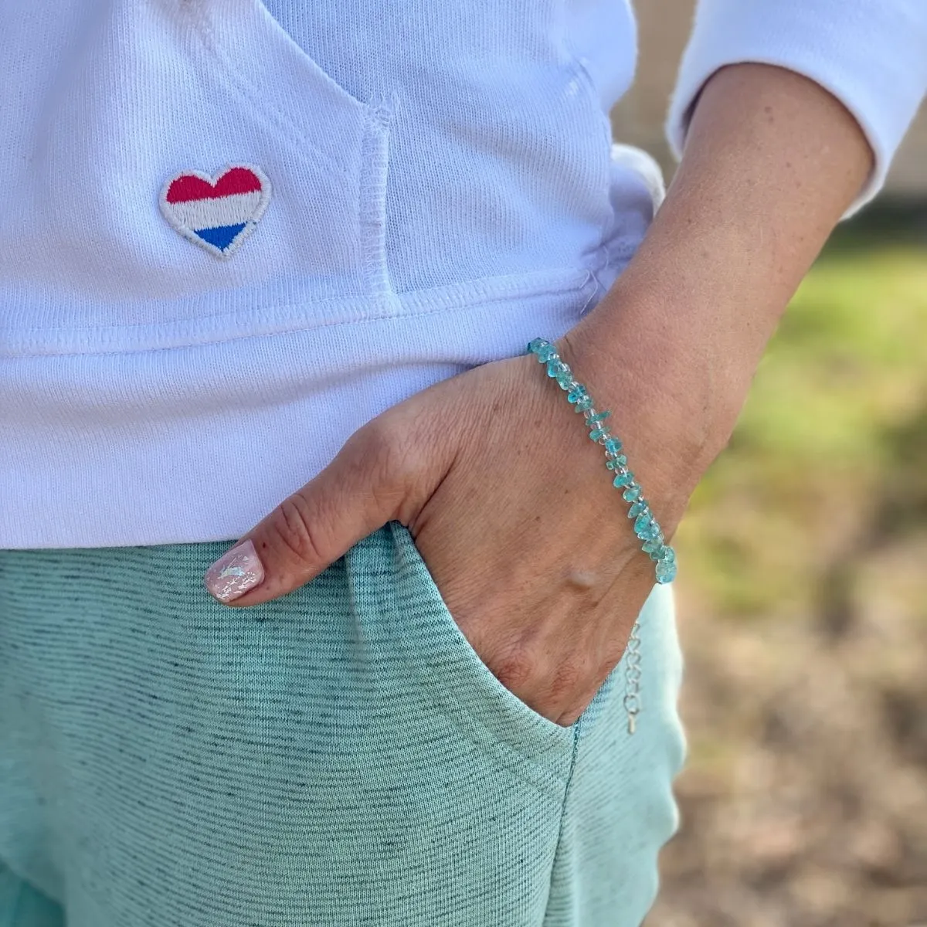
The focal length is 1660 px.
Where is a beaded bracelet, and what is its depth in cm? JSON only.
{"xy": [611, 459], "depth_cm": 41.3}
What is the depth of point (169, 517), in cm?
41.6
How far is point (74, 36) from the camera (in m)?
0.416
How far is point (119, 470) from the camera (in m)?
0.418
